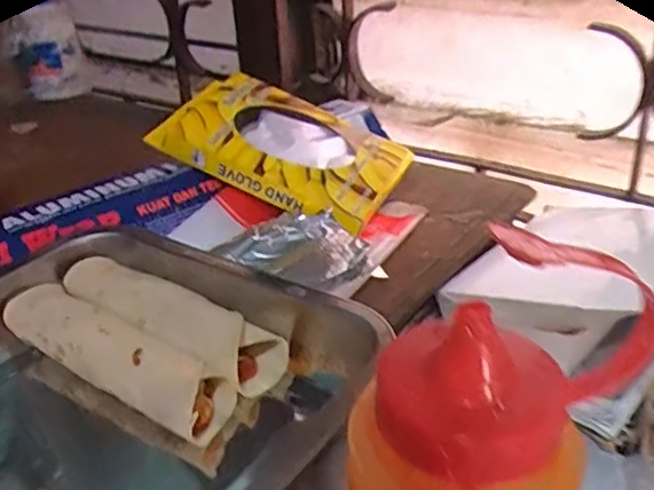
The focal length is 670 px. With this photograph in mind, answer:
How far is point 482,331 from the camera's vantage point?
199mm

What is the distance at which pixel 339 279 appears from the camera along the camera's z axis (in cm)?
44.7

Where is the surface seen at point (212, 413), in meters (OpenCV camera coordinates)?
(-0.061, 0.090, 0.354)

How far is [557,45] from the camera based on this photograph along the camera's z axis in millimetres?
622

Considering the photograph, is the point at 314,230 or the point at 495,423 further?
the point at 314,230

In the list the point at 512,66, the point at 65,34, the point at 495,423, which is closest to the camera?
the point at 495,423

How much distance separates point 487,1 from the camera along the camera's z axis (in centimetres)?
64.4

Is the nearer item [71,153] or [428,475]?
[428,475]

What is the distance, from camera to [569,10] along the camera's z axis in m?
0.597

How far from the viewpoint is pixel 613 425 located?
16.83 inches

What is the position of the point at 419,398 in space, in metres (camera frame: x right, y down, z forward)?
(0.028, 0.046, 0.198)

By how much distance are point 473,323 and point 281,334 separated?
0.201 metres

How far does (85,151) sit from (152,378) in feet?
1.989

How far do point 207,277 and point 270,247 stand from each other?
0.084m

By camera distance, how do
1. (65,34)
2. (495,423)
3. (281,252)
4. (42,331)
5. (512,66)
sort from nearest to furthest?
(495,423), (42,331), (281,252), (512,66), (65,34)

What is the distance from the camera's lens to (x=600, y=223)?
569mm

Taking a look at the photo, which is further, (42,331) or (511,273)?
(511,273)

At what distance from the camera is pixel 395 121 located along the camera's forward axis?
74.3 centimetres

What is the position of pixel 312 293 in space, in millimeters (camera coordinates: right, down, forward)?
(-9, 28, 389)

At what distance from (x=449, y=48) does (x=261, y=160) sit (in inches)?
11.52

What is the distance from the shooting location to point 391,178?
0.534 m

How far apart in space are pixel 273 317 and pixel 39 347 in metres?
0.140

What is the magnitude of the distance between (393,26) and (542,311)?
37.6 centimetres
